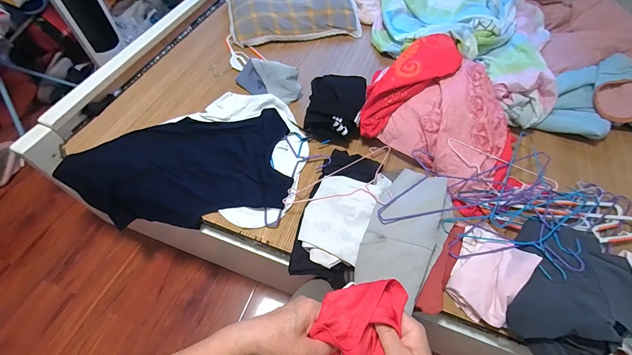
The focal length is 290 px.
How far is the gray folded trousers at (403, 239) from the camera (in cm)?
67.6
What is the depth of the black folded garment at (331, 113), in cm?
93.3
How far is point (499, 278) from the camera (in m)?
0.637
